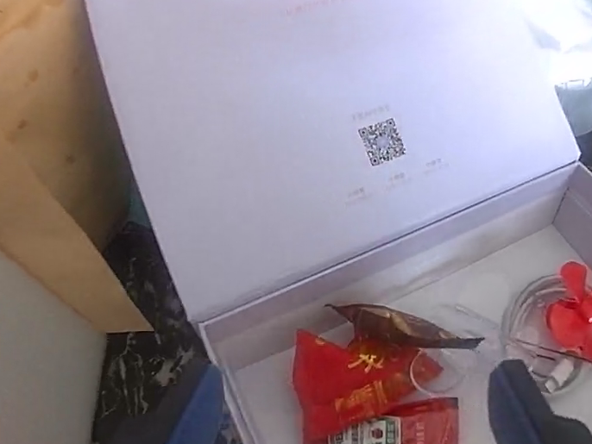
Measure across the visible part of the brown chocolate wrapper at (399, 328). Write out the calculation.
True size ~ 6.7 cm
Endpoints: (338, 312), (475, 348)
Size in pixels = sqrt((475 - 338)**2 + (348 - 312)**2) = 142 px
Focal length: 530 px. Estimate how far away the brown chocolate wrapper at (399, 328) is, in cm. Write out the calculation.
Depth = focal length * true size / size in pixels = 530 * 6.7 / 142 = 25.0 cm
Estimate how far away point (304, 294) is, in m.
0.246
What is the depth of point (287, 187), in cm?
23.8
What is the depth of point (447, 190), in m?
0.259
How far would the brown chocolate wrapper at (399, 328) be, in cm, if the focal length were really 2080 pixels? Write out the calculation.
Depth = focal length * true size / size in pixels = 2080 * 6.7 / 142 = 98.1 cm
